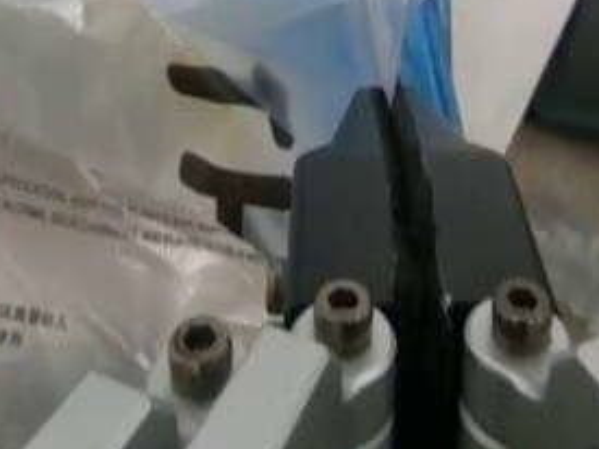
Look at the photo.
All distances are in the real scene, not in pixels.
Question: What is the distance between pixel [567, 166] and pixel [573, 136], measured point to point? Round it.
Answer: 5 centimeters

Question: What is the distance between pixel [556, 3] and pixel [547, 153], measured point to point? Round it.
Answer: 38 centimeters

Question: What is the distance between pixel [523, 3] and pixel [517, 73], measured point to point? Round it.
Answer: 6 centimeters

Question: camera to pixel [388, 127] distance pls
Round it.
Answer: 13 centimeters

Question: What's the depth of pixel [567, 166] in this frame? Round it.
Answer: 94 centimeters

